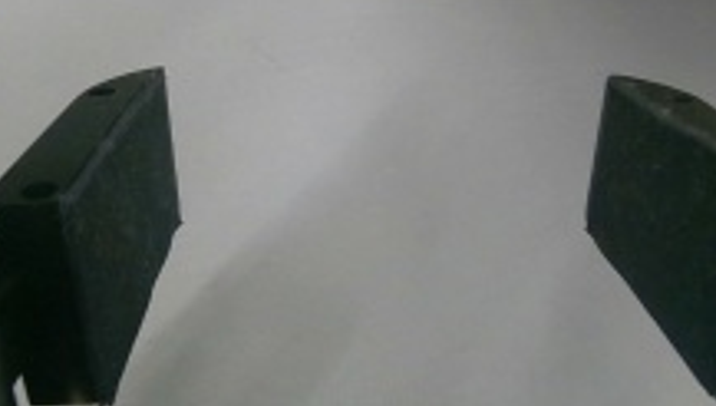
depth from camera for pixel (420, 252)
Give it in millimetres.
146

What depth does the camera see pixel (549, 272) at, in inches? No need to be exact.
6

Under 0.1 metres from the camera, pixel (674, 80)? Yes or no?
No

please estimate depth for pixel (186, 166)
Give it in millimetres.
147

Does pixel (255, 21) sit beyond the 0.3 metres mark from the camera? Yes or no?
No

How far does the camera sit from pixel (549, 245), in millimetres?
150

